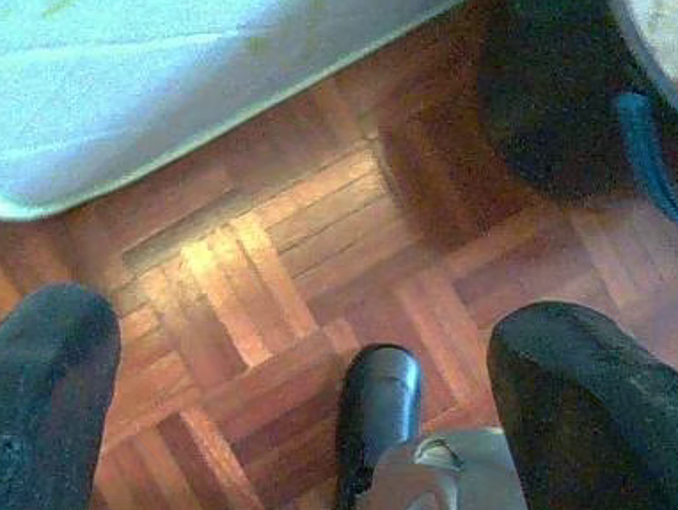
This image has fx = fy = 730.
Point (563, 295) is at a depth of 0.690m.
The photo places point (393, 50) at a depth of 0.691m.
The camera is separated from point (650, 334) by 0.697m.
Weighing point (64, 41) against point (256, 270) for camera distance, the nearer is point (64, 41).
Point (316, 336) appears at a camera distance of 0.662m.
